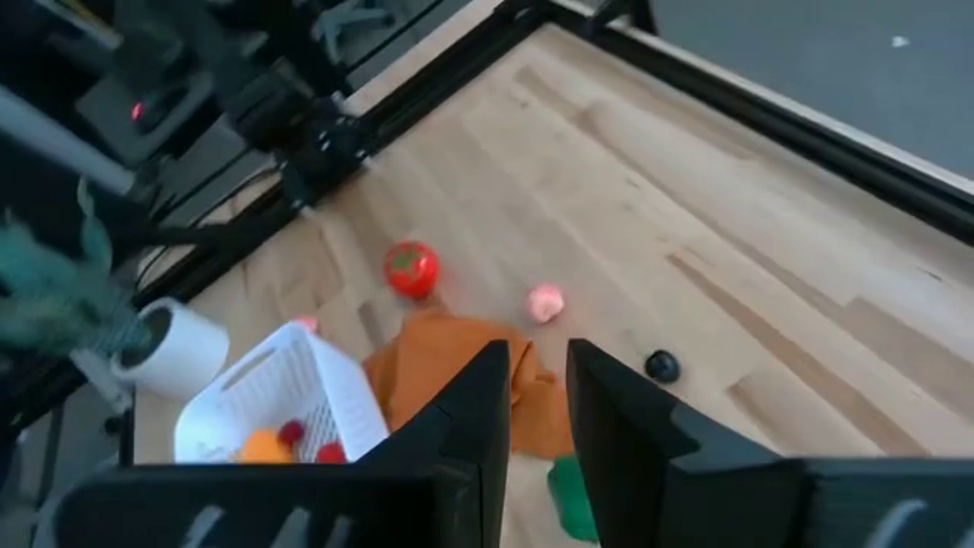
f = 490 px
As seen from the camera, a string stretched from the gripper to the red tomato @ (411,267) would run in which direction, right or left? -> left
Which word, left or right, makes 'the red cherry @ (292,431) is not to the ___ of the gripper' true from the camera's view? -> right
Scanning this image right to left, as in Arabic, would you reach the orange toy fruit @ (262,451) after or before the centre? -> after
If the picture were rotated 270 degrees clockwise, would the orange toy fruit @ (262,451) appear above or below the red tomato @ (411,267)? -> below
